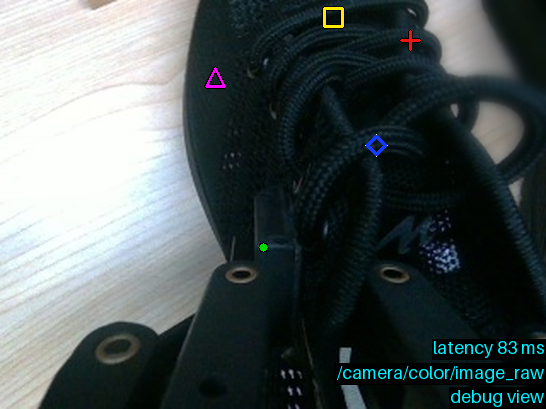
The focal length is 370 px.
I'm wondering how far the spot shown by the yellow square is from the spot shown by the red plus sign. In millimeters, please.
~33mm
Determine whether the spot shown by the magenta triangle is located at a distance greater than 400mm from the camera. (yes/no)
No
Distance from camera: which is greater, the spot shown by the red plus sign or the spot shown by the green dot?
The spot shown by the red plus sign
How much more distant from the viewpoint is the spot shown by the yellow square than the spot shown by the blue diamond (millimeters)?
~43mm
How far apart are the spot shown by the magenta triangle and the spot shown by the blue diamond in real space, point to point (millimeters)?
~98mm
